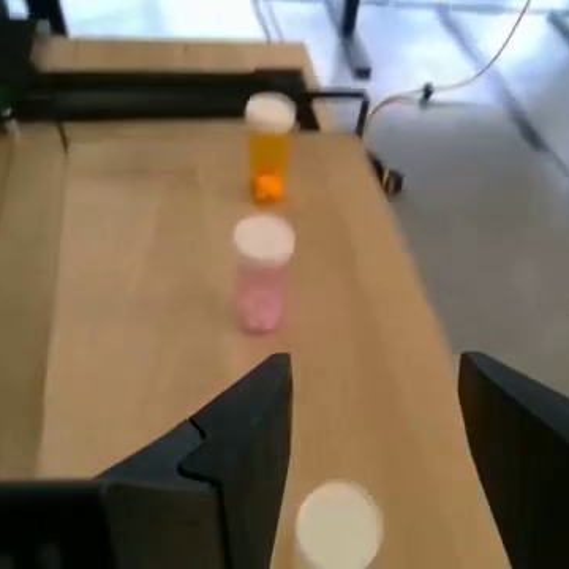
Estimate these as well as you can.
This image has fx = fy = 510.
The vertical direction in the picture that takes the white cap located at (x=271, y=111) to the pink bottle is down.
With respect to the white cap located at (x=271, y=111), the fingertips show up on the right side of the frame.
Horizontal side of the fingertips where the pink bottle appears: left
